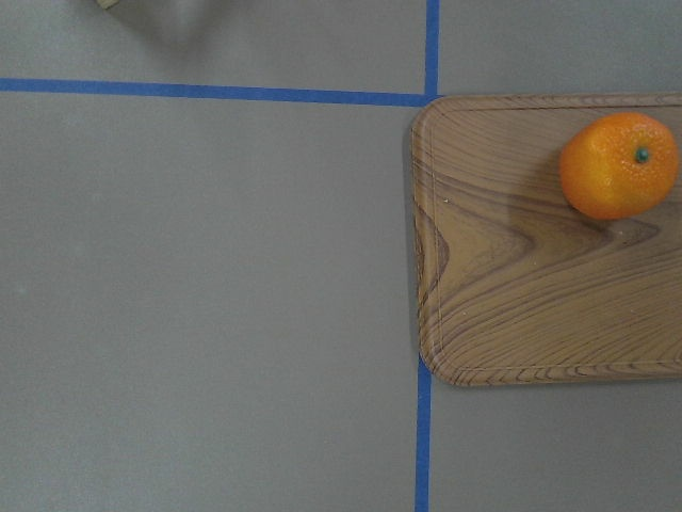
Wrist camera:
From the lens, the orange at (618,164) is about 31.8 centimetres away.
The camera is separated from the point at (312,43) by 38.5 centimetres.
Straight-line distance, the point at (530,48) to the orange at (618,164): 12.9 centimetres.
From the viewpoint of this photo, the point at (131,18) is 38.3 centimetres away.
The camera sees the point at (530,48) at a depth of 38.8 centimetres.
From the lens, the point at (498,294) is about 36.3 centimetres away.
The estimated depth of the point at (283,232) from the camera is 37.5 centimetres.
As the crow flies, the point at (131,18) to the point at (256,484) is 36.6 centimetres.
